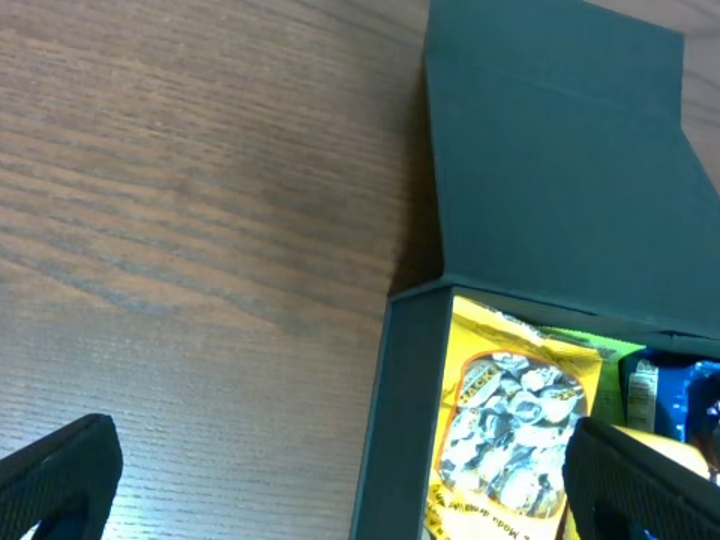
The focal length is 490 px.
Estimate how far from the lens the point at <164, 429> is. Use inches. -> 9.8 inches.
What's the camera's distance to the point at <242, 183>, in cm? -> 27.8 centimeters.
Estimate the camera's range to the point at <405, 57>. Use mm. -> 317 millimeters.
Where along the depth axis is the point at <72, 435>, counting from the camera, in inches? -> 3.1 inches.
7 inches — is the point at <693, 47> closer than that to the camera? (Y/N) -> N.
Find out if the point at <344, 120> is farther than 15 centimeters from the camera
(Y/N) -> Y.
